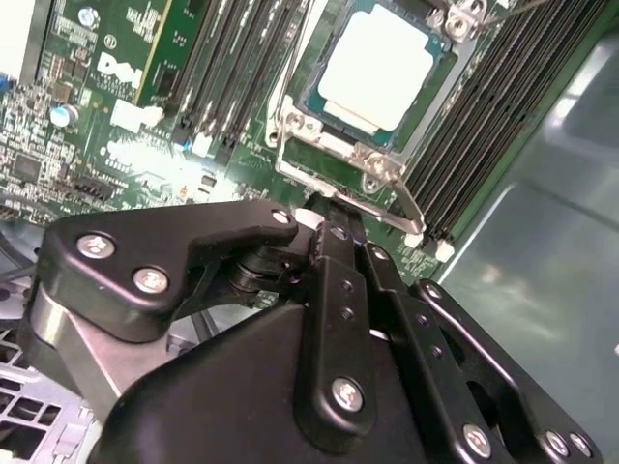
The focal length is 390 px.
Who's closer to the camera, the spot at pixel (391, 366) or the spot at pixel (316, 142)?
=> The spot at pixel (391, 366)
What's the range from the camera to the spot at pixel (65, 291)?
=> Approx. 6.4 centimeters
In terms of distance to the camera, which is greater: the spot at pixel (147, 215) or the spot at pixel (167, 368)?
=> The spot at pixel (147, 215)
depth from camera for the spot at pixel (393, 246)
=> Approx. 21.9 centimeters
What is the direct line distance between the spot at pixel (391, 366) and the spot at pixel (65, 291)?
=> Approx. 6.6 centimeters
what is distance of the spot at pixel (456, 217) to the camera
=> Approx. 21.2 centimeters
